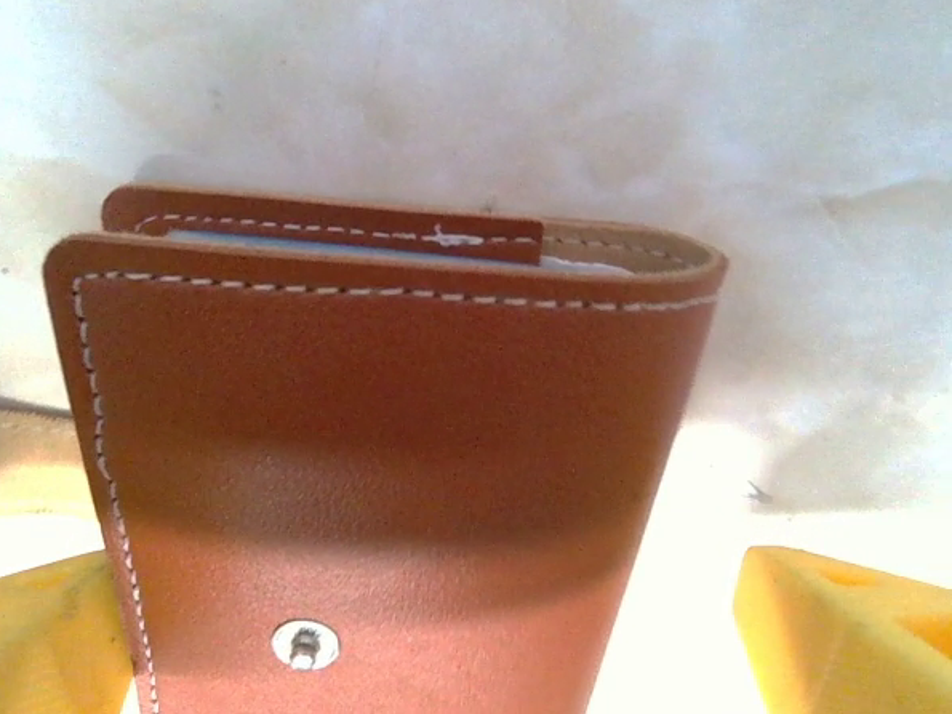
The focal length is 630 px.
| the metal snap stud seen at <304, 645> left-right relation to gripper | left |
